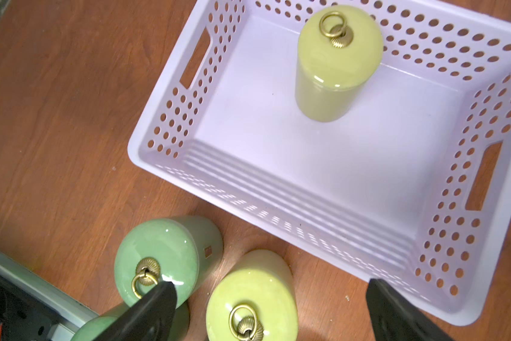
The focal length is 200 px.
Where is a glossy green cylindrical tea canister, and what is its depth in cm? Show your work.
Position in the image: (341, 35)
Edges: (299, 38), (364, 83)
Span in the image = √((364 - 299)² + (83 - 38)²) = 79 px
True span ≈ 7.4 cm
Depth = focal length · true span / span in the image = 200 · 7.4 / 79 = 18.7 cm
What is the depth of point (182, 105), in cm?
23.6
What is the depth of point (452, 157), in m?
0.237
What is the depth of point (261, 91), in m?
0.281
